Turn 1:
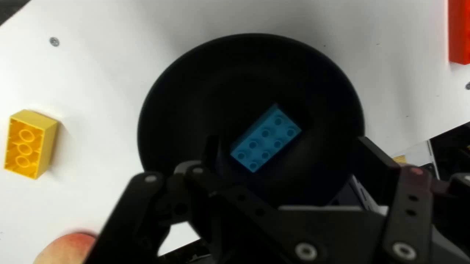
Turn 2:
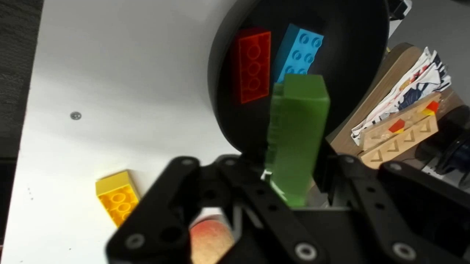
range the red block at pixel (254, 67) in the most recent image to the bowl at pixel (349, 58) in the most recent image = 9.5 centimetres
